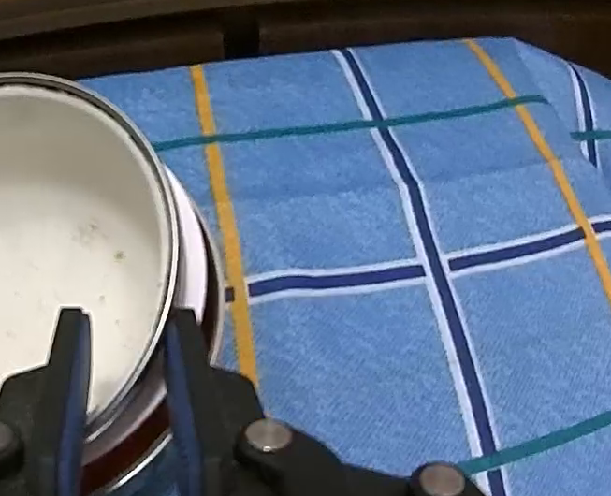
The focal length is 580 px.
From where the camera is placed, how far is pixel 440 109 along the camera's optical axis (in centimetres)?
27.4

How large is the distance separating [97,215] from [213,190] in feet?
0.25

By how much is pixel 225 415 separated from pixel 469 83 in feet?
0.81

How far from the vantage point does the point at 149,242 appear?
14.9cm

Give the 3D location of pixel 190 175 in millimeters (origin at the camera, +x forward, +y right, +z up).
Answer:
(236, -48, 30)

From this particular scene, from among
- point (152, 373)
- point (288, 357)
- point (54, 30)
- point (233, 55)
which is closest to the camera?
point (152, 373)

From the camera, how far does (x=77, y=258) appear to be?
0.16m

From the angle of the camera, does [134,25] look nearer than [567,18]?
Yes

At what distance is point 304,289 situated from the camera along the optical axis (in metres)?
0.21

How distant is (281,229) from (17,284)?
10.4cm

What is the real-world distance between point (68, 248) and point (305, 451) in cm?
11.1

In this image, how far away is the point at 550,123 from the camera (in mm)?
273

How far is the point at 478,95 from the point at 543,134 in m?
0.04

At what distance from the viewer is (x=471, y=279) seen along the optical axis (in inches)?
8.79

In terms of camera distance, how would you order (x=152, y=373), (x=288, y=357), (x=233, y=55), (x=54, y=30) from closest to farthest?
(x=152, y=373) < (x=288, y=357) < (x=54, y=30) < (x=233, y=55)

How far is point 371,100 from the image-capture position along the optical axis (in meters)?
0.27

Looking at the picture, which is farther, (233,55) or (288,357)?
(233,55)

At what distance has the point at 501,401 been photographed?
0.20 m

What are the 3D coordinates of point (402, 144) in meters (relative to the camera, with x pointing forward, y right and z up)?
(0.258, 0.046, 0.045)

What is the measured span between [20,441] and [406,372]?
0.15 meters

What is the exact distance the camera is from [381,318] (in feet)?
0.69

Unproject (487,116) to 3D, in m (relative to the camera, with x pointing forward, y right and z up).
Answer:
(0.272, 0.094, 0.061)
